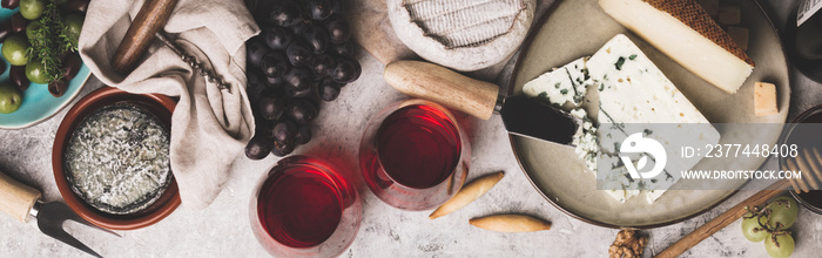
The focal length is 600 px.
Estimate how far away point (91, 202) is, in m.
0.52
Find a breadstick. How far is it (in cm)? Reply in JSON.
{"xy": [510, 223], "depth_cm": 56.0}
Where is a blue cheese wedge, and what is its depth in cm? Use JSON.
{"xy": [621, 109], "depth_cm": 52.7}
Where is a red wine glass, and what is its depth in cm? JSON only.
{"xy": [413, 155], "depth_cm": 52.2}
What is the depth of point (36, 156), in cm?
57.7
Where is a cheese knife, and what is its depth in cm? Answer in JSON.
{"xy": [482, 100], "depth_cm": 52.2}
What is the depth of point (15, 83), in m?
0.53
